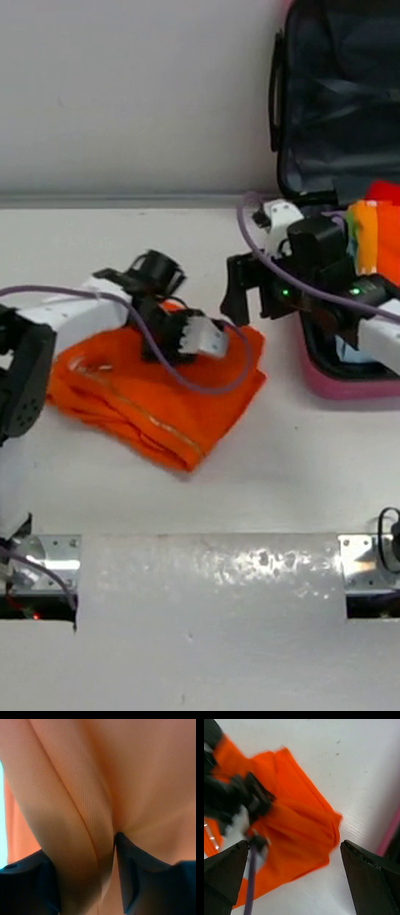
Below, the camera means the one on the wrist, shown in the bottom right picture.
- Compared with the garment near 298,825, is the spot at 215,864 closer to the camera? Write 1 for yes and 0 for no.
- 1
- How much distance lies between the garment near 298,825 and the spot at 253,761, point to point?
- I get 182 millimetres.
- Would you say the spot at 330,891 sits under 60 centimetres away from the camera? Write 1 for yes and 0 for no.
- 1
